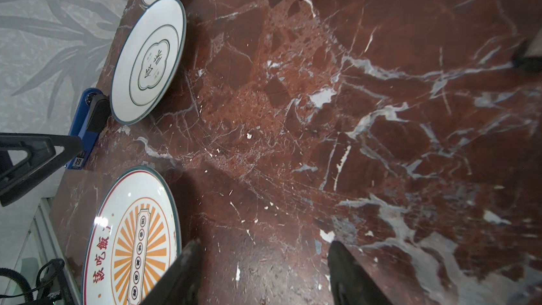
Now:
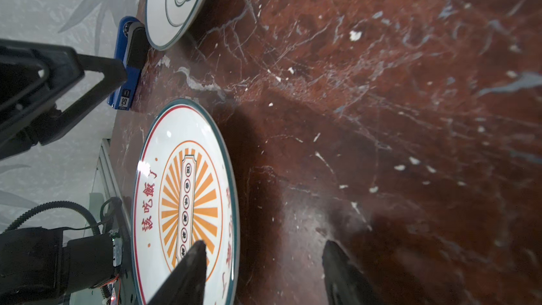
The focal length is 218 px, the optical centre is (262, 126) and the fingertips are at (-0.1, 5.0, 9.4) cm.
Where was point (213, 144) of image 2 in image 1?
[165, 200]
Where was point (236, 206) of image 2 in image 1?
[179, 244]
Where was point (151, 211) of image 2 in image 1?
[103, 263]
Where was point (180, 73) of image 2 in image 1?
[139, 142]
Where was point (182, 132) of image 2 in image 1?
[139, 191]
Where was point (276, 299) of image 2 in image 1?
out of view
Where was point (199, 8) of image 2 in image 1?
[160, 98]
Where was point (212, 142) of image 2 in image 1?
[164, 198]
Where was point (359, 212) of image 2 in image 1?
[249, 235]
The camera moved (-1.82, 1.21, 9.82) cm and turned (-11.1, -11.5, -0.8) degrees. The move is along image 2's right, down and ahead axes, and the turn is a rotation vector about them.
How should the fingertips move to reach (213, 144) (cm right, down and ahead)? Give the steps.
Match in image 1: (165, 200)
Lens distortion: small
With the camera's turn undone = (165, 200) rotated by (11.1, 11.5, 0.8) degrees = (216, 151)
Shift in y = 151 − 144 = 7 px, too small to triangulate
Depth ≈ 17.6 cm
Right of the camera = (x − centre x) × depth ÷ focal length = (213 − 262) × 17.6 ÷ 218 = -4.0 cm
Down from the camera = (y − centre y) × depth ÷ focal length = (144 − 126) × 17.6 ÷ 218 = 1.5 cm
From the fingertips = (right, down, depth) − fingertips = (-4.0, 1.5, 17.6) − (-0.1, 5.0, 9.4) = (-3.9, -3.5, 8.2) cm
Is that point where the fingertips would close? no
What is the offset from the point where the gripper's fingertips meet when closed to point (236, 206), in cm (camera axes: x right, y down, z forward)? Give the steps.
Match in image 1: (179, 244)
Lens distortion: small, but non-square pixels can throw off triangulation
Depth ≈ 13.2 cm
Right of the camera ≈ -1.6 cm
Down from the camera ≈ 4.5 cm
From the fingertips = (right, down, depth) − fingertips = (-1.6, 4.5, 13.2) − (-0.1, 5.0, 9.4) = (-1.5, -0.5, 3.8) cm
Is that point where the fingertips would close? no
